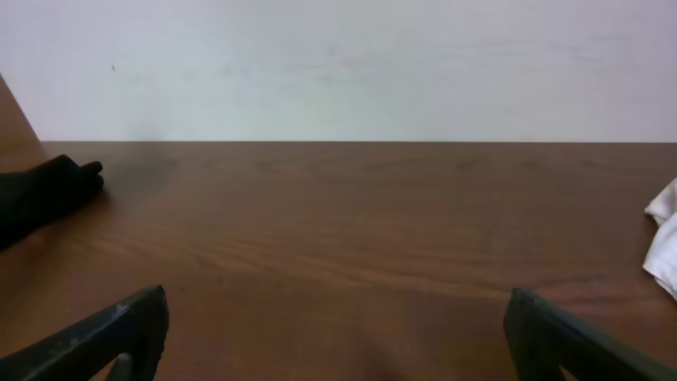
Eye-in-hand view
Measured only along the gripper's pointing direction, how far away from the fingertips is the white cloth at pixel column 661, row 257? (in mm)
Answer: 168 mm.
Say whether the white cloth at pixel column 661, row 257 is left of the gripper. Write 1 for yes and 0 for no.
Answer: 0
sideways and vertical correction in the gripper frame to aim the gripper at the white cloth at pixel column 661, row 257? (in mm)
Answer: Right by 275 mm, down by 101 mm.
